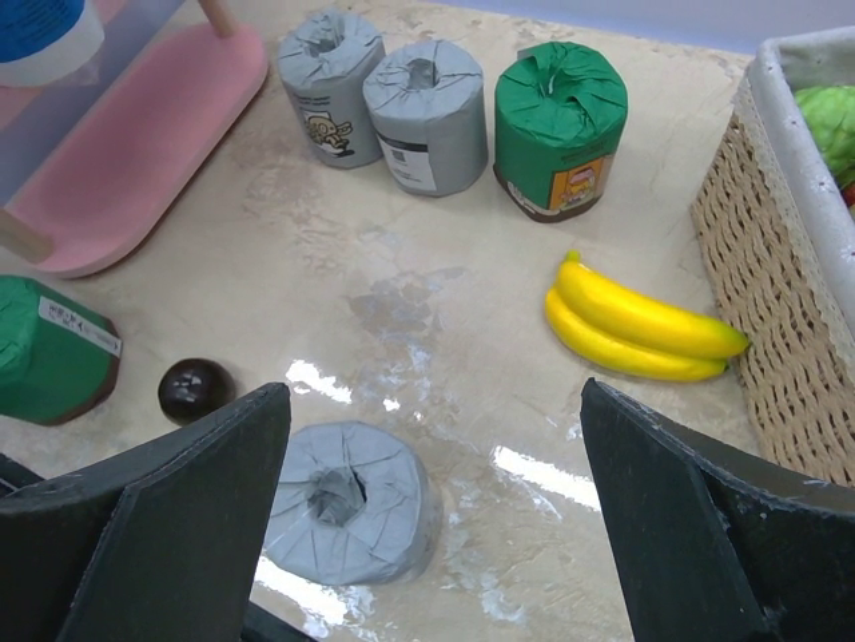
Question: Tell the distance of the fingers tips to the grey cylindrical roll located at column 422, row 92. (in cm)
Answer: Approx. 38.8 cm.

